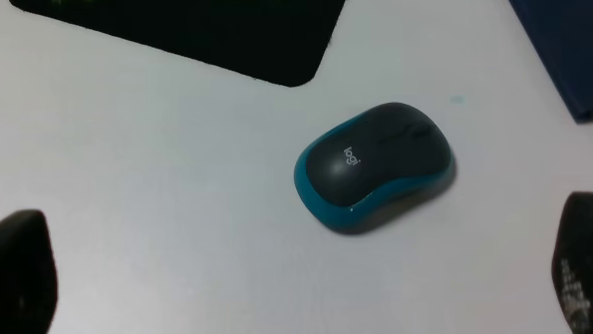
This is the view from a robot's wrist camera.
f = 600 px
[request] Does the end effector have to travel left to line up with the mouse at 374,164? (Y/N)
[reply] N
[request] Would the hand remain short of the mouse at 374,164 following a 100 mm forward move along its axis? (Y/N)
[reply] Y
